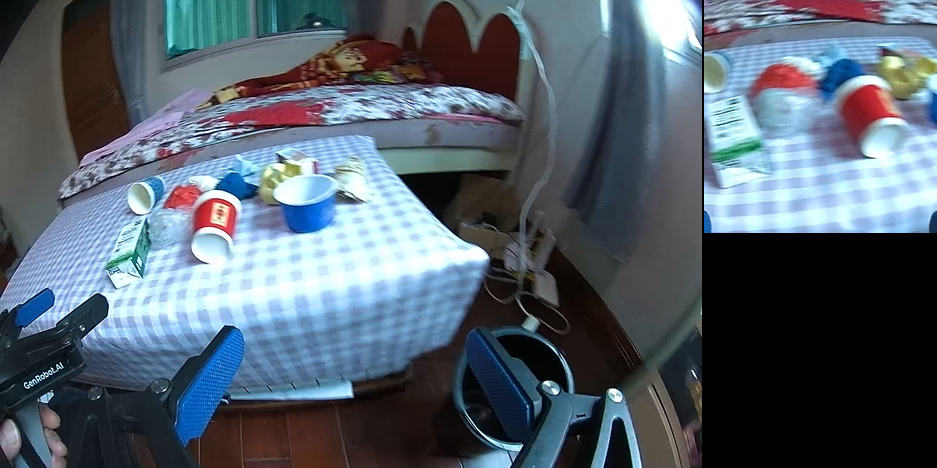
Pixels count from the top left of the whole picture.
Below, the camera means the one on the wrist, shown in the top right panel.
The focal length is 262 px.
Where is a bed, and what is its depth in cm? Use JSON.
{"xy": [868, 15], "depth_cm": 69.7}
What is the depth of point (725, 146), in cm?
25.0
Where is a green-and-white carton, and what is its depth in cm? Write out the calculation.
Position in the image: (735, 139)
Edge pixels: (708, 148), (762, 133)
Span in pixels = √((762 − 708)² + (148 − 133)²) = 56 px
Physical span ≈ 5.8 cm
Depth = focal length × physical span ÷ span in pixels = 262 × 5.8 ÷ 56 = 27.1 cm
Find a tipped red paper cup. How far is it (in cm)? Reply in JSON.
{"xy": [872, 118], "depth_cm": 26.6}
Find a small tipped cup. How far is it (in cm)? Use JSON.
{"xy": [710, 71], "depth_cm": 42.5}
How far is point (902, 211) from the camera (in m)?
0.24
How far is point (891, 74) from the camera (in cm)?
38.3
